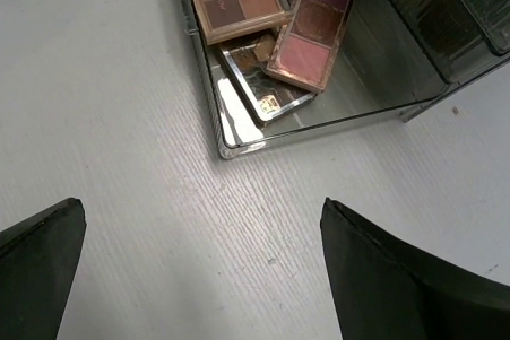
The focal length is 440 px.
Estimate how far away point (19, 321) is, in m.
0.102
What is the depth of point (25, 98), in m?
0.332
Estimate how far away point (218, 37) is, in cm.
32.6
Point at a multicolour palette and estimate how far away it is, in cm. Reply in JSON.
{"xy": [307, 46], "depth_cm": 33.4}
